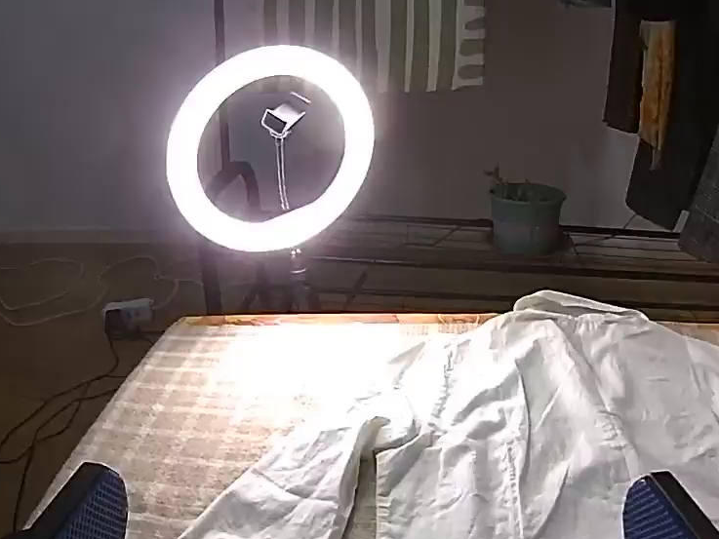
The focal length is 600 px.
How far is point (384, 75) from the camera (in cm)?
110.3
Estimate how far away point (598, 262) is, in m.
1.26
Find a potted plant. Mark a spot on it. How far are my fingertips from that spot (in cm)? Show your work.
Where the fingertips would meet: pixel (367, 464), depth ~ 13.1 cm
Potted plant: pixel (527, 207), depth ~ 117.2 cm
Ahead = object depth - fingertip depth = 117.2 - 13.1 = 104.1 cm
Right of the fingertips ~ 31.9 cm
Down from the fingertips ~ -23.6 cm
Total distance = sqrt(ahead**2 + right**2 + down**2) = sqrt(104.1**2 + 31.9**2 + (-23.6)**2) = 111.4 cm
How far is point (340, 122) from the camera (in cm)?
76.9
